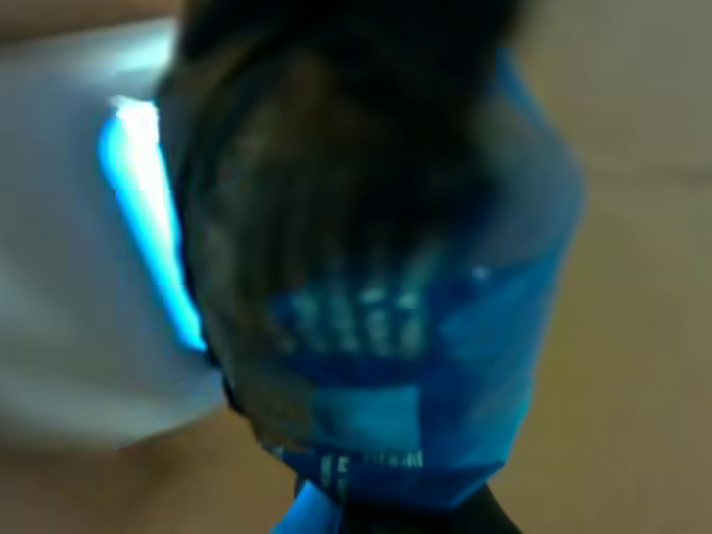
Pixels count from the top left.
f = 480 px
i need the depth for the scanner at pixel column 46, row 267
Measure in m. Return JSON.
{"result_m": 0.105}
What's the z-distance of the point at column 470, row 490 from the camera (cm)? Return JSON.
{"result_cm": 6.3}
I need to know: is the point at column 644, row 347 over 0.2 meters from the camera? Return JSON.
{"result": true}
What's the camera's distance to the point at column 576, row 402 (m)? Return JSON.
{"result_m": 0.301}
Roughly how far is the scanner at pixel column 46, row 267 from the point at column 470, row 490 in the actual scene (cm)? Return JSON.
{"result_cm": 9.4}
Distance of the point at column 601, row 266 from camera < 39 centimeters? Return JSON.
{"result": true}
